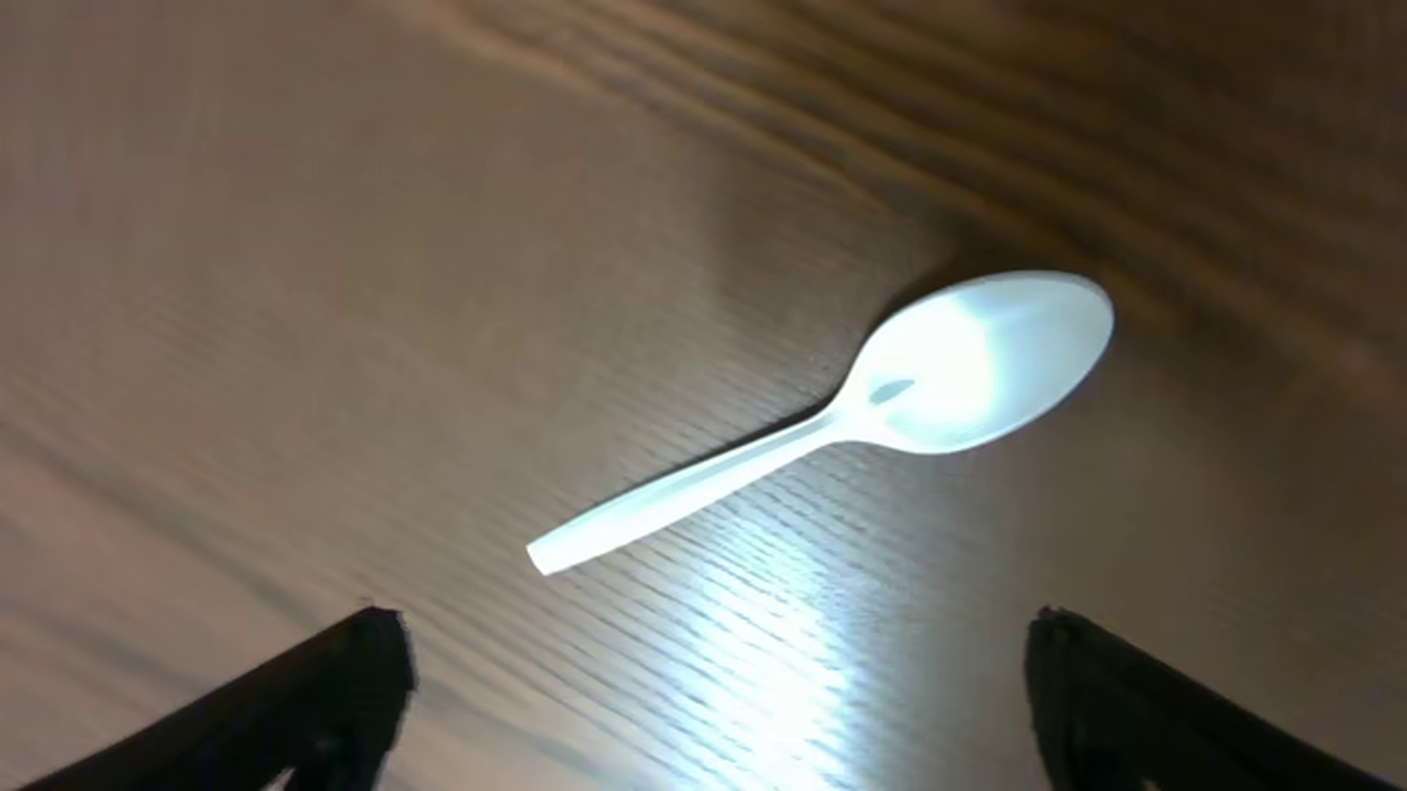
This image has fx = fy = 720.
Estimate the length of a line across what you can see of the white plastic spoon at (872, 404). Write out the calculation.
True span ≈ 17.1 cm
Opposite edges: (528, 552), (1108, 304)
Span in pixels = sqrt((1108 - 528)^2 + (552 - 304)^2) = 631 px
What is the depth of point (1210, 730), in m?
0.062
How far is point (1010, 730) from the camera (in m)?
0.193
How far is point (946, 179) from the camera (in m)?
0.177
